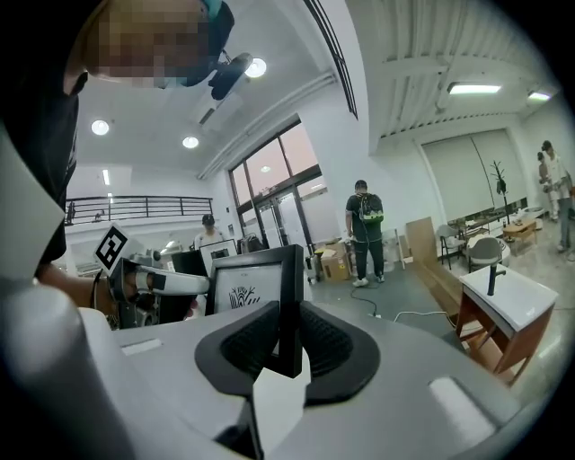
Q1. Camera-to-pixel (x=322, y=131) range?
A1. 2.94 m

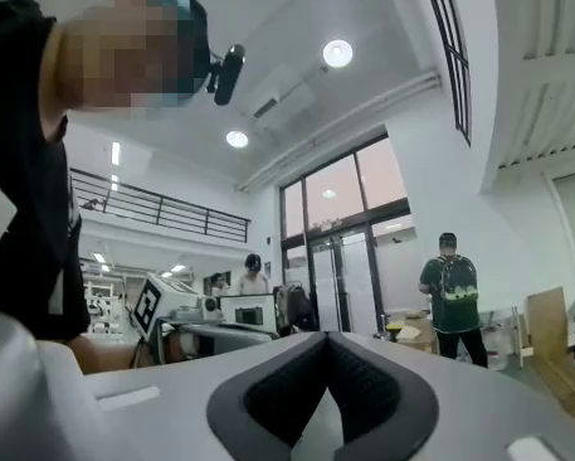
Q2. Camera-to-pixel (x=295, y=63) range?
A2. 3.25 m

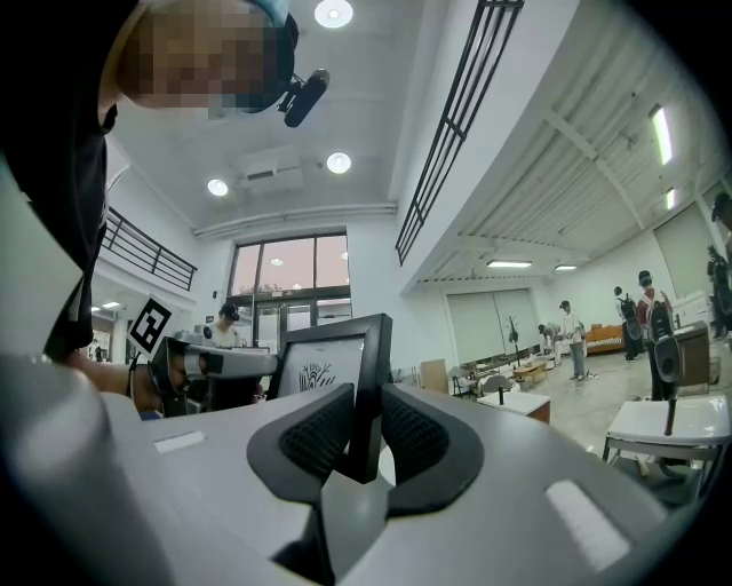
Q3. Camera-to-pixel (x=511, y=237) range?
A3. 2.41 m

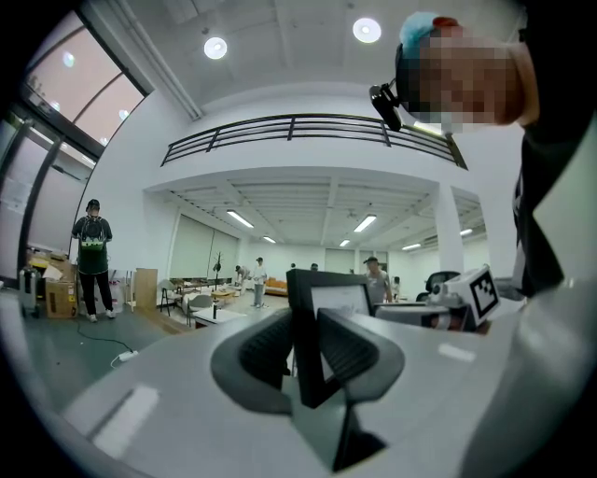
Q4. Camera-to-pixel (x=183, y=316) range?
A4. 2.43 m

